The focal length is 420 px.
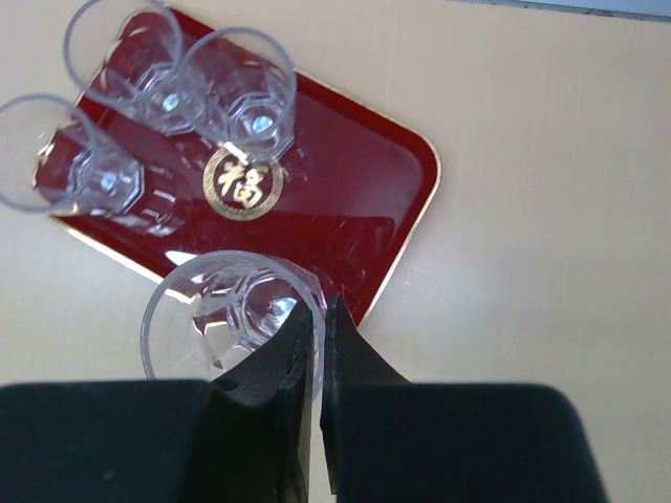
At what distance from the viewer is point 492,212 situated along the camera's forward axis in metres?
0.282

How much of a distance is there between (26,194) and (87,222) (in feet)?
0.166

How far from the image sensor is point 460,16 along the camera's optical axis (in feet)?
0.962

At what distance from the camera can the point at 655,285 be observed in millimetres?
277

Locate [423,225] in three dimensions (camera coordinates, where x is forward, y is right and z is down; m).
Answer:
(0.282, 0.058, -0.019)

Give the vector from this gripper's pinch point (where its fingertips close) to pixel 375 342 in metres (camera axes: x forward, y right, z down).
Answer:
(0.128, 0.031, 0.039)

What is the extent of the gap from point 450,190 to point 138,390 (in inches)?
10.72

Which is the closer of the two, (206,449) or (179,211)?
(206,449)

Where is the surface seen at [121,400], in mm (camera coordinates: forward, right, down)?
(33, -17, 12)

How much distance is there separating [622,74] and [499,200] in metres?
0.126

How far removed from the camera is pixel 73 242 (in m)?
0.286

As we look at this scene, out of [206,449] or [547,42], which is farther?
[547,42]

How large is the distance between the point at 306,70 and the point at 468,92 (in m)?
0.115

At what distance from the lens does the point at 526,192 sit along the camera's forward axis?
28.2 cm

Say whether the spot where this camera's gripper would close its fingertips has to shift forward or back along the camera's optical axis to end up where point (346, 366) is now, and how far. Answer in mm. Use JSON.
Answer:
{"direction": "back", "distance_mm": 64}

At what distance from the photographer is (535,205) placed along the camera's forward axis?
0.924 feet

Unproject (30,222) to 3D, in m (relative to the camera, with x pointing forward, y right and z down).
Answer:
(0.288, -0.216, -0.022)

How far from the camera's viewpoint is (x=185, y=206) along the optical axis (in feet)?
0.931

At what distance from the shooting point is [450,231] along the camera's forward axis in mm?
282

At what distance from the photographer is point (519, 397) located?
33mm

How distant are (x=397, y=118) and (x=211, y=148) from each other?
13.1cm

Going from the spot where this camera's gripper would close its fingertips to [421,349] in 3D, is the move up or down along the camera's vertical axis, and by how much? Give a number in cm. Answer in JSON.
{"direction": "down", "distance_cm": 4.4}

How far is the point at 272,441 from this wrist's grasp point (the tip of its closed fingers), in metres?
0.097

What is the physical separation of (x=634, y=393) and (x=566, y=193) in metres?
0.141

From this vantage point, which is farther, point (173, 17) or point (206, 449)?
point (173, 17)
